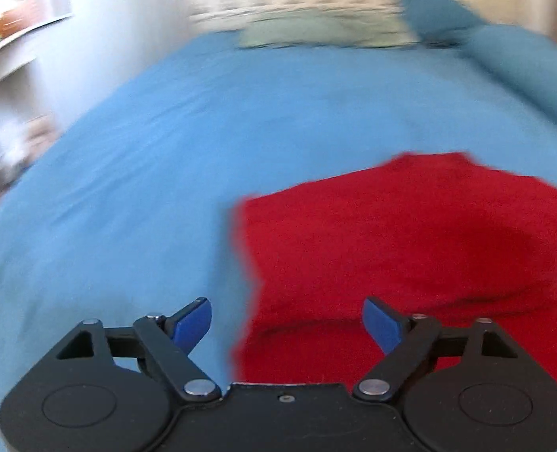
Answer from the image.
Along the camera's viewing axis, pixel column 361, row 367 is one hundred seventy-three millimetres out.
Looking at pixel column 113, row 227 and pixel column 304, row 75, the camera sits closer to pixel column 113, row 227.
The camera's distance to pixel column 331, row 0 comes out to one thousand fifty-six millimetres.
Relative to the camera, pixel column 433, row 14 sits at a depth of nine hundred six millimetres.
